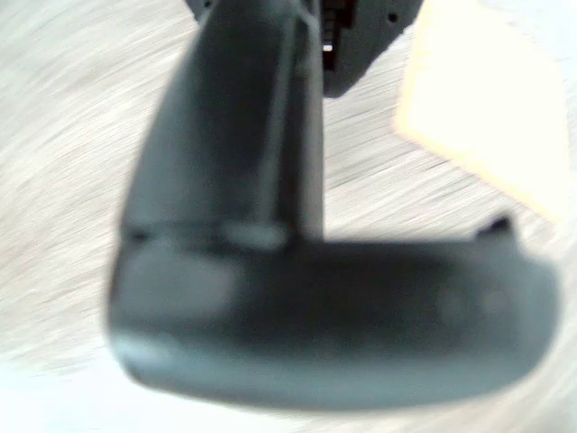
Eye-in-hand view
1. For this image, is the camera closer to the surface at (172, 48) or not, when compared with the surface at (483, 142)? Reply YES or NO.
NO
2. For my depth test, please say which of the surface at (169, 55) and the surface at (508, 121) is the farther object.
surface at (169, 55)
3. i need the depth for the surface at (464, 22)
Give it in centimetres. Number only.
15.6
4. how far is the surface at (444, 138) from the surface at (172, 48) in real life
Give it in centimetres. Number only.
22.8
